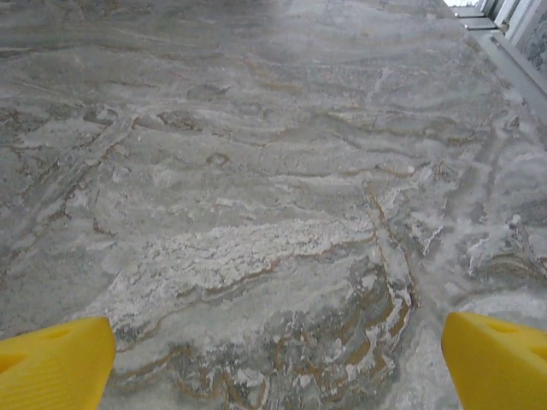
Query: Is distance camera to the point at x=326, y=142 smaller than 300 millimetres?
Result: Yes
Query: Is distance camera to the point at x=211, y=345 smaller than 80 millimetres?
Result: No
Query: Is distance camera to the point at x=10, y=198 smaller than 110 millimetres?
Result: No
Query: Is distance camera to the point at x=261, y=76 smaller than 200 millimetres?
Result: No
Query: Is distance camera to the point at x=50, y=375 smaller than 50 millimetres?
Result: No
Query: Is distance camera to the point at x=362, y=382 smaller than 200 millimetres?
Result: Yes
